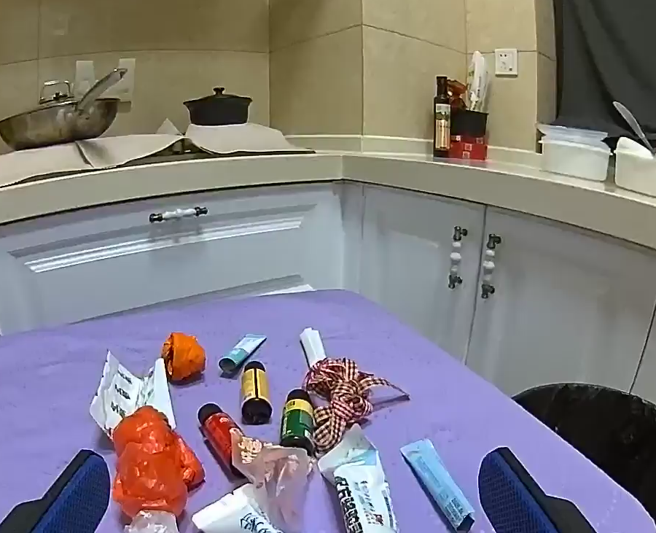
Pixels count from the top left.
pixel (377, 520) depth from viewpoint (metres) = 0.211
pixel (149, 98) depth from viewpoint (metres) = 1.289
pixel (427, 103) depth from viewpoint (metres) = 1.291
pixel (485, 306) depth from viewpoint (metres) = 0.817
